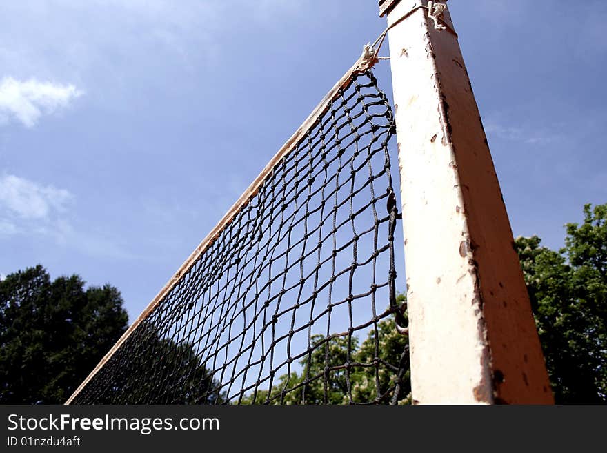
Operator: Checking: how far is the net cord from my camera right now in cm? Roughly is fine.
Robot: Around 165 cm
